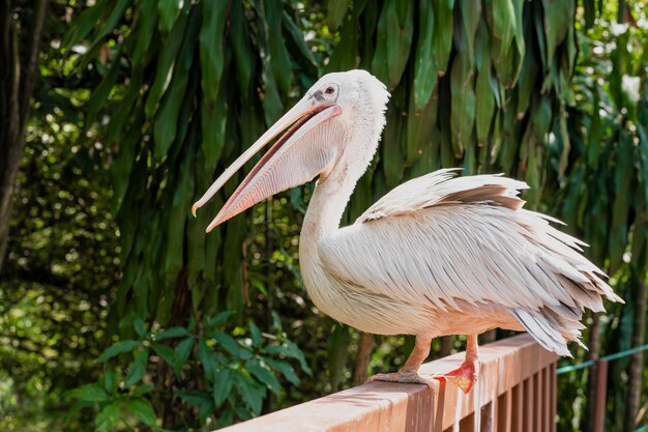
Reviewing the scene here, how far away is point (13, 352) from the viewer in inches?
265

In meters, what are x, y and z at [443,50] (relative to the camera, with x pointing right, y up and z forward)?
(0.46, 0.63, 3.72)

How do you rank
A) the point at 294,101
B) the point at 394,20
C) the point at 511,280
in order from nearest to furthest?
the point at 511,280 → the point at 394,20 → the point at 294,101

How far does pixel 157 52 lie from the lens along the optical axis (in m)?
4.30

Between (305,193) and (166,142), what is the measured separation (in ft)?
3.11

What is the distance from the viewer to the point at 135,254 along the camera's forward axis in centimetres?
432

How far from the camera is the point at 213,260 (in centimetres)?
409

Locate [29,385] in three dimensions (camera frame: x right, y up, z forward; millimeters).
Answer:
(-2107, -1215, 6965)

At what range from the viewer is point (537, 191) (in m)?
4.18

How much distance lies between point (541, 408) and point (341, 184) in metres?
1.63

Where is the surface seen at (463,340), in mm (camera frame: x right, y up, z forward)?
(974, -869, 6812)

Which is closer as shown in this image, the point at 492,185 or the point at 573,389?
the point at 492,185

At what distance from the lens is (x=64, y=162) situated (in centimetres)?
602

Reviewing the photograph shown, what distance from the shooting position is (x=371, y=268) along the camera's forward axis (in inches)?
92.9

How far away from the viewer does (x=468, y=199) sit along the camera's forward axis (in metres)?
2.44

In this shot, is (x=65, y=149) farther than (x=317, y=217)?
Yes

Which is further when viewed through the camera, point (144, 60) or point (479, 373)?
point (144, 60)

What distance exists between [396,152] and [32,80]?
2029 millimetres

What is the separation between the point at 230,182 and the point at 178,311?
2.52ft

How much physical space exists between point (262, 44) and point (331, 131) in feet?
4.92

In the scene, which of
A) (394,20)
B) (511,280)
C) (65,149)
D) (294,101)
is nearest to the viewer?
(511,280)

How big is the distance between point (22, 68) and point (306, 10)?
1.61 m

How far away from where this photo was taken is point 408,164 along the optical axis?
12.8 ft
